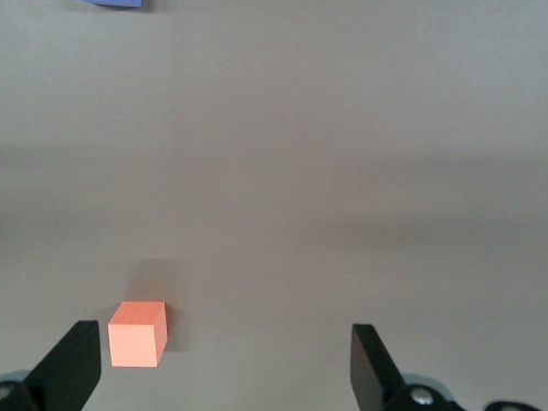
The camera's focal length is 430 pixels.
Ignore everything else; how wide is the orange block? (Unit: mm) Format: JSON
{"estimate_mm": 76}
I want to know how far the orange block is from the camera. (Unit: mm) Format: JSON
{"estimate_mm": 554}
